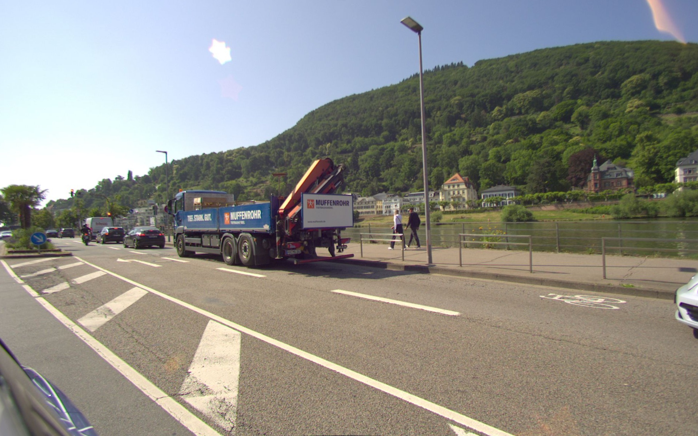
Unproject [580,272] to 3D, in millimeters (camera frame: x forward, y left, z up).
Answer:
(8944, -5833, -1340)

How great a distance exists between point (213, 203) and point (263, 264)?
512 centimetres

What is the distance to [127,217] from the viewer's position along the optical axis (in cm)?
5138

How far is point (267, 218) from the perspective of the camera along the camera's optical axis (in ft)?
35.9

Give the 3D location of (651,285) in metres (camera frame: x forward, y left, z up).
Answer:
(7.09, -6.02, -1.30)

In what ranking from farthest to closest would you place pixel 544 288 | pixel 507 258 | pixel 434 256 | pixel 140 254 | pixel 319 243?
1. pixel 140 254
2. pixel 434 256
3. pixel 507 258
4. pixel 319 243
5. pixel 544 288

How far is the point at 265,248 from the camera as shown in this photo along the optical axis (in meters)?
11.3

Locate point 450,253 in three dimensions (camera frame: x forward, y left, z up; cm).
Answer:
(1386, -409, -137)

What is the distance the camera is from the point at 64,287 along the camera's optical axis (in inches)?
342

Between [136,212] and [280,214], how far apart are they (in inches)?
1974

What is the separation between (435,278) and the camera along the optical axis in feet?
31.2

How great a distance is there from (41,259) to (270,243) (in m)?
12.2

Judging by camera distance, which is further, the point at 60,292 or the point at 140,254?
the point at 140,254

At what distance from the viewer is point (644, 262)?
10.0 meters

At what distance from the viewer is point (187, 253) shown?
54.0 ft

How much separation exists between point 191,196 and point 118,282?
7.67m

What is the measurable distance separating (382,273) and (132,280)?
6935 mm

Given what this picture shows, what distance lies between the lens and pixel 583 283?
301 inches

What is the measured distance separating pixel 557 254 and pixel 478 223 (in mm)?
3133

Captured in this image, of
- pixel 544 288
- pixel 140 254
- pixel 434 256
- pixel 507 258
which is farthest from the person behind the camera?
pixel 140 254

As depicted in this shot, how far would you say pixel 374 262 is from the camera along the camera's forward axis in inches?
475

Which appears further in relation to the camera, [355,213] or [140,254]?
[140,254]

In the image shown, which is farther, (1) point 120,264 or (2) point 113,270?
(1) point 120,264
